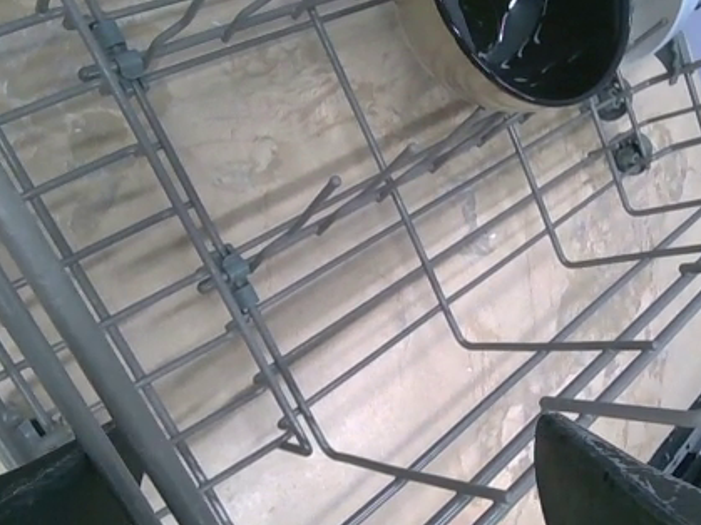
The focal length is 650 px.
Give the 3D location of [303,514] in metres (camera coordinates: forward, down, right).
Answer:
(0.352, 0.140, -0.026)

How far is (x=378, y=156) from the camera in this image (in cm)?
40.5

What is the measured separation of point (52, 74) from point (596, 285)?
402mm

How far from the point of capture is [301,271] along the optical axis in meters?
0.371

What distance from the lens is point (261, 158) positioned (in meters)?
0.365

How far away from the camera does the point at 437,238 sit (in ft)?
1.400

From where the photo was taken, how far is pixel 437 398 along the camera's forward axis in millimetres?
411

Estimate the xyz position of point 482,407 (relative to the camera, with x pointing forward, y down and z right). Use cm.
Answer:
(42.0, 9.6, 8.7)

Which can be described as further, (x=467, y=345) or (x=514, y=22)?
(x=467, y=345)

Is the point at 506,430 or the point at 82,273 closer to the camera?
the point at 82,273

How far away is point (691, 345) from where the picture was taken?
0.576 meters

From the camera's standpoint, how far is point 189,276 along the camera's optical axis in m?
0.335

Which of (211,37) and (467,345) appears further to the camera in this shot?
(467,345)

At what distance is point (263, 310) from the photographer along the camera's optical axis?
1.167 feet

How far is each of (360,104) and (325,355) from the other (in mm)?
154

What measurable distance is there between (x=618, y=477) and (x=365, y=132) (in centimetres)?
32.4

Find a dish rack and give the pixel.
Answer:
(17, 248)

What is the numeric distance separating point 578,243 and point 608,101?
110mm
